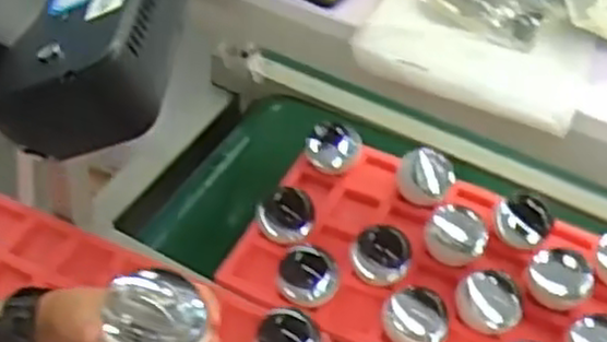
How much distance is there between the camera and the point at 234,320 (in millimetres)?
912

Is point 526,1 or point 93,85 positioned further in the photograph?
point 526,1

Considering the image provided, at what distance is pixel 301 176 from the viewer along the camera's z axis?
115.1cm

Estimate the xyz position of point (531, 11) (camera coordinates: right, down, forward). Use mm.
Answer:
(171, -120, 630)

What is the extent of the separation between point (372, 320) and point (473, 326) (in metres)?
0.12

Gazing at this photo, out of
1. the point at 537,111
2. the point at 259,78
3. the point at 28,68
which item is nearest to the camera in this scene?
the point at 28,68

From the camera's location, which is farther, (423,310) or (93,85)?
(423,310)

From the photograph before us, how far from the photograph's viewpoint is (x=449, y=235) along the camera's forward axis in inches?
40.20

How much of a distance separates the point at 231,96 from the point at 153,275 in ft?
2.92

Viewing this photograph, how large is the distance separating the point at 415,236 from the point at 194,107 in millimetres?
437

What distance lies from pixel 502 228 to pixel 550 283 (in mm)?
108

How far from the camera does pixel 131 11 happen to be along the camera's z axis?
0.699 ft

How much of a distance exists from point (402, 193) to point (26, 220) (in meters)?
0.50

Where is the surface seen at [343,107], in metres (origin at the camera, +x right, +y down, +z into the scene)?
(0.062, -0.099, 1.274)

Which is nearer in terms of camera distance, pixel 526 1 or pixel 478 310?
pixel 526 1

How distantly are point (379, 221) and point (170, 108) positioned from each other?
1.227 feet

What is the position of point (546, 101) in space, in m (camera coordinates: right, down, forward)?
(0.179, -0.052, 0.617)

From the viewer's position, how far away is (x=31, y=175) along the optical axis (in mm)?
1007

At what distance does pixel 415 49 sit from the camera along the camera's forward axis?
63.6 cm

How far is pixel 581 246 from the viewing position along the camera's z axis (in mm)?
1070

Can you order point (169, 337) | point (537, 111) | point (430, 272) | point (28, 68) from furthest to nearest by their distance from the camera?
point (430, 272) → point (537, 111) → point (169, 337) → point (28, 68)

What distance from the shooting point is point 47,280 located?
3.210ft

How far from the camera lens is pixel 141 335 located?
20.28 inches
